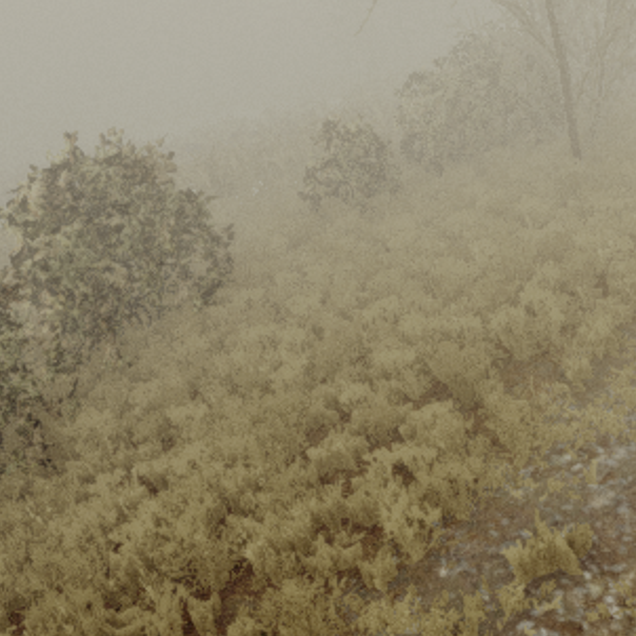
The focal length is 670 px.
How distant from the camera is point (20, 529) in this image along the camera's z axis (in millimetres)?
7451

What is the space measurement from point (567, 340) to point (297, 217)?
8.94 meters

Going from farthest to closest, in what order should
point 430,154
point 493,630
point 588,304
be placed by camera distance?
point 430,154 → point 588,304 → point 493,630

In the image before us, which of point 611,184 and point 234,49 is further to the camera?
point 234,49

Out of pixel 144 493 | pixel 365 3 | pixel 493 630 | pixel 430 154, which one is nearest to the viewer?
pixel 493 630

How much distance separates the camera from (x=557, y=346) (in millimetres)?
8231

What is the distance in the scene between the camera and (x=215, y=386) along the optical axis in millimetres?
9404

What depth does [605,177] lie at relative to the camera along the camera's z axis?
1247 cm

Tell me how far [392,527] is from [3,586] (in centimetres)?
413

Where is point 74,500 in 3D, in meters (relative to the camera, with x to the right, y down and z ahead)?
(-2.65, 2.03, 8.13)

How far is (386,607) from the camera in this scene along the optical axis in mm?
5261

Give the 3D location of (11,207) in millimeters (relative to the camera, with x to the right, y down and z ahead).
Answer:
(-4561, -1724, 11014)

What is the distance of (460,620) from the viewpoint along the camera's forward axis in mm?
5074

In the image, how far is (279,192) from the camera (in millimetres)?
20287

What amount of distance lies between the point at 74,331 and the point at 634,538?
9571mm

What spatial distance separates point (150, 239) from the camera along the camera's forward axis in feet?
38.4

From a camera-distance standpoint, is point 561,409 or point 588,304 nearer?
point 561,409

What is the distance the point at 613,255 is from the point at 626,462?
15.4 feet

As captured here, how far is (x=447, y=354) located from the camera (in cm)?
732

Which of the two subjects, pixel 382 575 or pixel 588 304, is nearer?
pixel 382 575

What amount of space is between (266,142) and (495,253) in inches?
613

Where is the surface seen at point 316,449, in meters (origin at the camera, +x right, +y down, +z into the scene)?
(0.05, 1.38, 7.30)

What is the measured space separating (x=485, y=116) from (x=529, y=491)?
13.4 meters
